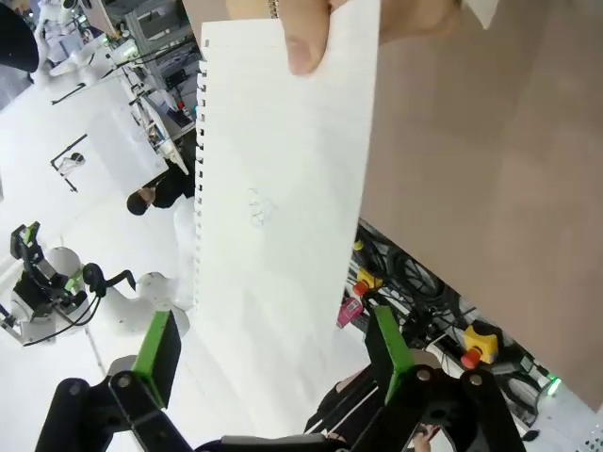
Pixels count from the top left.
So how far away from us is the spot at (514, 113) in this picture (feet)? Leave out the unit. 0.7
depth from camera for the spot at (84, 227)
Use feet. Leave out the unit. 8.9
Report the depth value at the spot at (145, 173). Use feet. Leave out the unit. 7.5
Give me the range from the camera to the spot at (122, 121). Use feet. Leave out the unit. 6.9
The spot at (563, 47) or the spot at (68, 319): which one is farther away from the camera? spot at (68, 319)
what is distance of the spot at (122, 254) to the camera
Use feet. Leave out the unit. 8.9
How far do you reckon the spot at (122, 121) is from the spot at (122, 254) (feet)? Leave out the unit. 3.9
